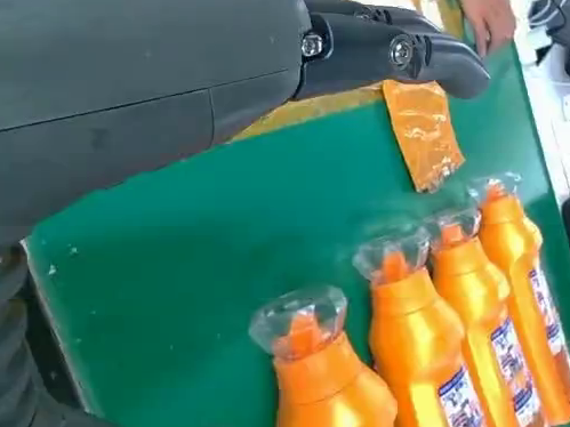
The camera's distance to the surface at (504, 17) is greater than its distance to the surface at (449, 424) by twenty-three centimetres.
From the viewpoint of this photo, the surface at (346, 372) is thirty centimetres away.
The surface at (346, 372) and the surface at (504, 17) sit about fifty-two centimetres from each other.
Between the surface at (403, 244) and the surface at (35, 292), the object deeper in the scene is the surface at (403, 244).
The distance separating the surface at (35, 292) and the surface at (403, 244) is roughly twenty-four centimetres.
